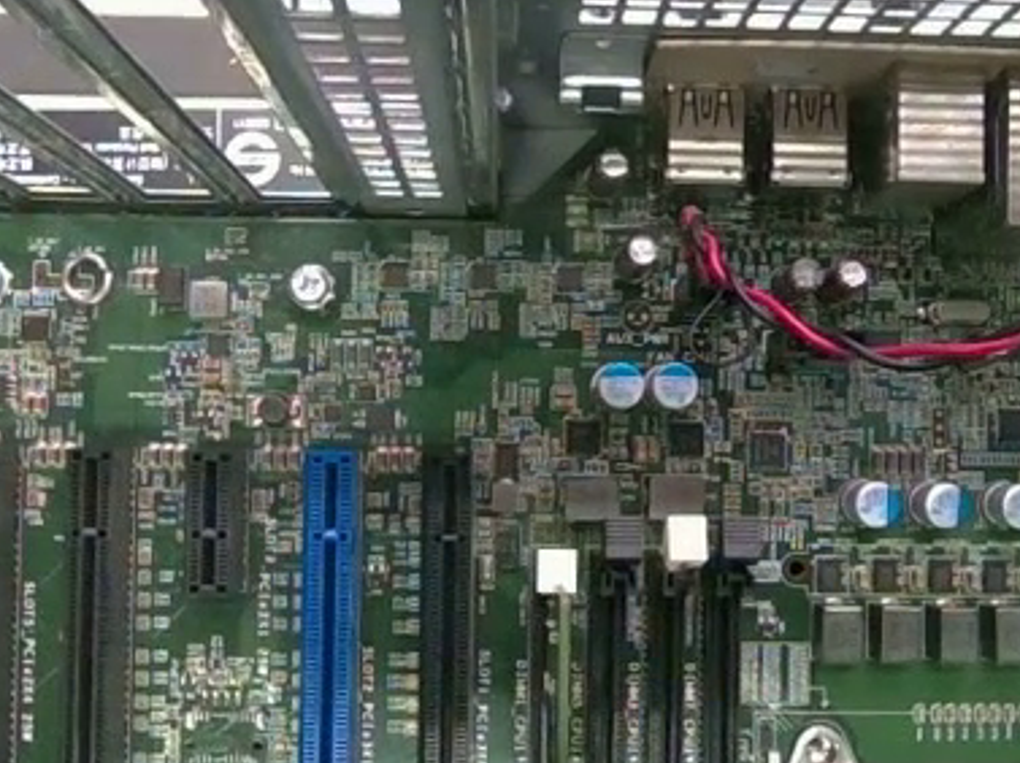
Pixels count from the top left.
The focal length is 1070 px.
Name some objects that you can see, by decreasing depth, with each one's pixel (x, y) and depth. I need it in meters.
- cylindrical capacitor: [934, 504]; 0.187 m
- cylindrical capacitor: [618, 385]; 0.187 m
- cylindrical capacitor: [869, 504]; 0.186 m

